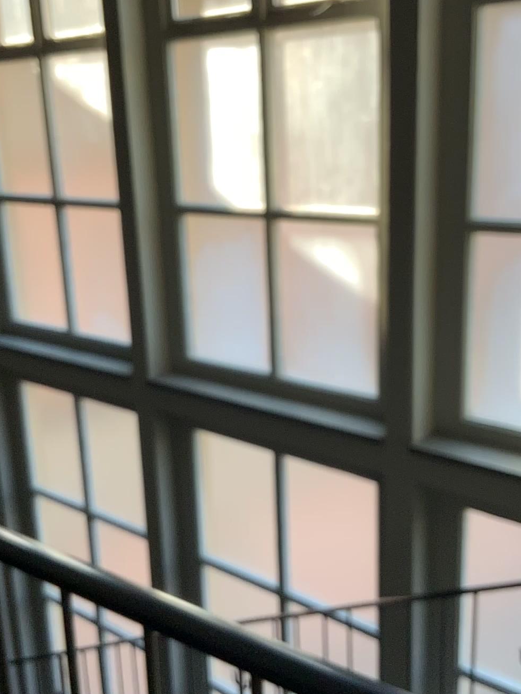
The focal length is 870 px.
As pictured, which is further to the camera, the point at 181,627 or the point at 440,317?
the point at 440,317

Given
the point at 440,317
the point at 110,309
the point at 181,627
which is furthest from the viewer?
the point at 110,309

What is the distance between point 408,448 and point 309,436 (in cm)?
55

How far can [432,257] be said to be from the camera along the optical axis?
3550 millimetres

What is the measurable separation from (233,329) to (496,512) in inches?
66.9

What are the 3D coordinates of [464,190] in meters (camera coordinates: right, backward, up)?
(0.81, -3.49, 0.63)

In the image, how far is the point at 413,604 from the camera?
12.6 ft

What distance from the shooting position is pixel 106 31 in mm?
4340

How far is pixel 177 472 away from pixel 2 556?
3836 mm

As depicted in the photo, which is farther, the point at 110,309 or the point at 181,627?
the point at 110,309

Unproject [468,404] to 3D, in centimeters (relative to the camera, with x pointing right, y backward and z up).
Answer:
(90, -378, -25)

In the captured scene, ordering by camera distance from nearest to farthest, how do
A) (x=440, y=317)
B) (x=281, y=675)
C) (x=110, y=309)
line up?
(x=281, y=675)
(x=440, y=317)
(x=110, y=309)

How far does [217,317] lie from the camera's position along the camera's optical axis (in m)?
4.64

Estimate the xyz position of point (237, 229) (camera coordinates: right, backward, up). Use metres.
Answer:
(-0.12, -4.52, 0.61)

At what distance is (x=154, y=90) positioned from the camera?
440 cm

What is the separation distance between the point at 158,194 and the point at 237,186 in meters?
0.44

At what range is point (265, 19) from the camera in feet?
12.6

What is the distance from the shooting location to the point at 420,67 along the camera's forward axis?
3346mm

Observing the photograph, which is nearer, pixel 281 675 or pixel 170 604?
pixel 281 675

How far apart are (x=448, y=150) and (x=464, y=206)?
0.77 ft

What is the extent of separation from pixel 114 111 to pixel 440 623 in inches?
116

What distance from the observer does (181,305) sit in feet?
15.5

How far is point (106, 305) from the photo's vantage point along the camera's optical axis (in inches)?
193
